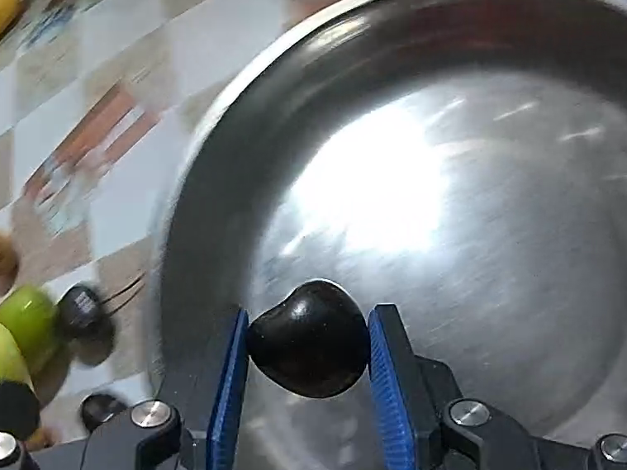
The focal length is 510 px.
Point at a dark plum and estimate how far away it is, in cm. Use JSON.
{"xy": [307, 351], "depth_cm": 11.1}
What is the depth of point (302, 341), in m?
0.11
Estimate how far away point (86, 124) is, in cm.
27.6
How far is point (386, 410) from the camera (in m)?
0.09
